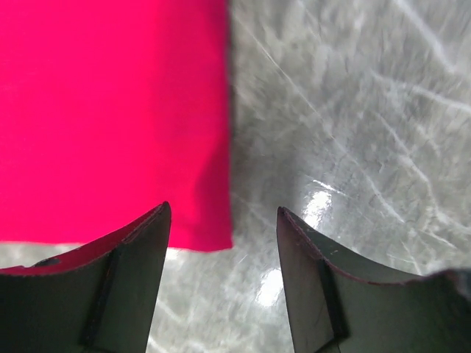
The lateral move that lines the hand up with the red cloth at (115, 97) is 8 cm left.
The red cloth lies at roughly 20 cm from the camera.
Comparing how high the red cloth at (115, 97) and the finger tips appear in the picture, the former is higher.
